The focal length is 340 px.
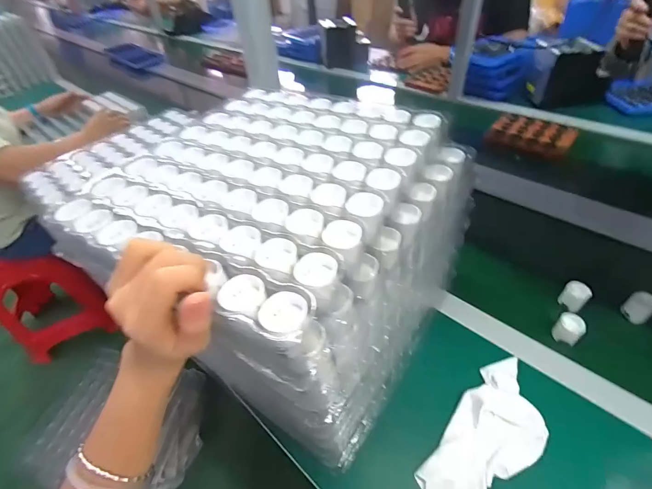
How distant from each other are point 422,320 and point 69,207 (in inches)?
17.62

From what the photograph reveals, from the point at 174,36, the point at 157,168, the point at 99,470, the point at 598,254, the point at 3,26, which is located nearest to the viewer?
the point at 99,470

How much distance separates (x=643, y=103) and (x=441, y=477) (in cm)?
108.4

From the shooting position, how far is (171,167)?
360mm

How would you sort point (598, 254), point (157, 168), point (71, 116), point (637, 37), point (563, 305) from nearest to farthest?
1. point (157, 168)
2. point (563, 305)
3. point (598, 254)
4. point (637, 37)
5. point (71, 116)

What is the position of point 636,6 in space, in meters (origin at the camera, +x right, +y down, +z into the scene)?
(0.778, -0.597, 0.846)

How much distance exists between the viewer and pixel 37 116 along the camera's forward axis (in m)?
1.15

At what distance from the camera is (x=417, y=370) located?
483 millimetres

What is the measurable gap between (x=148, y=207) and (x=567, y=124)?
100.0 centimetres

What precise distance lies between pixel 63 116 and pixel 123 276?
1.29m

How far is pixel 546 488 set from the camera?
37.0cm

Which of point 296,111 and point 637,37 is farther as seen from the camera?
point 637,37

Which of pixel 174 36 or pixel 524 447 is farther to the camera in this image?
pixel 174 36

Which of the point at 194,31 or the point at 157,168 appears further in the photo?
the point at 194,31

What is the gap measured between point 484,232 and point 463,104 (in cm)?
42.5

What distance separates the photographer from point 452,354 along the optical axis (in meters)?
0.48

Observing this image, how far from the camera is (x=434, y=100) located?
43.26 inches

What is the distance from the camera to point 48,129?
1.14 meters

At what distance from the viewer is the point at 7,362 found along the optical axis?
125.9 cm

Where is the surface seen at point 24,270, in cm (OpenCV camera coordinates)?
(-104.9, 9.2, 117.4)

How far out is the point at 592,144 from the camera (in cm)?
128.1

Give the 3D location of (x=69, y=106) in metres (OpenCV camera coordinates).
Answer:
(-0.886, -0.476, 1.165)

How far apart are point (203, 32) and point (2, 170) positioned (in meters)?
1.63
